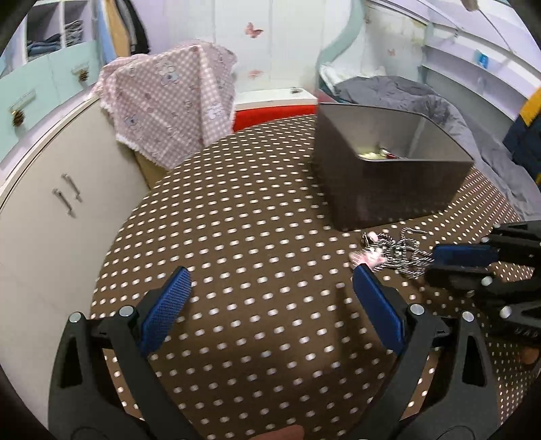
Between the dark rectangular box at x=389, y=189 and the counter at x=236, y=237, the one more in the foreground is the dark rectangular box.
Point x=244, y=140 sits 25.0 cm from the camera.
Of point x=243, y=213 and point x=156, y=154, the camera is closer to point x=243, y=213.
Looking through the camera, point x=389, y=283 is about 12.5 cm away.
